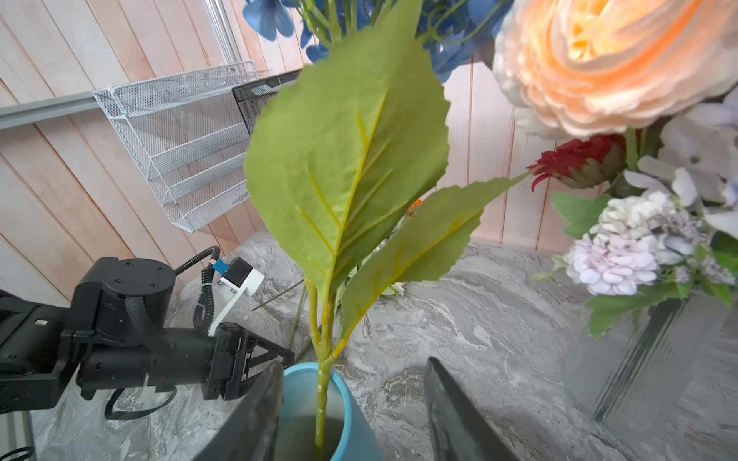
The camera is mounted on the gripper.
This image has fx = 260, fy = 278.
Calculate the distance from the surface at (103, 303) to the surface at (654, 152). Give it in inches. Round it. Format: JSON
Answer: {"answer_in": 17}
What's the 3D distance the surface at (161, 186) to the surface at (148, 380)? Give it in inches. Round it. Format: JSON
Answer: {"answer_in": 20}
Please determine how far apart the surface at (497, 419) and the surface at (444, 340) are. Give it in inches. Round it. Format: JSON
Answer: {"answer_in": 4}
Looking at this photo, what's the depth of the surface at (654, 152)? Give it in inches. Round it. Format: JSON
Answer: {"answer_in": 6}
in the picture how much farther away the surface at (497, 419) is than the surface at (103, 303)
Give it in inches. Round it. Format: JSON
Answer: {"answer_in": 3}
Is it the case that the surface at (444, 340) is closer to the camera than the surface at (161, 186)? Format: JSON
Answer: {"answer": true}
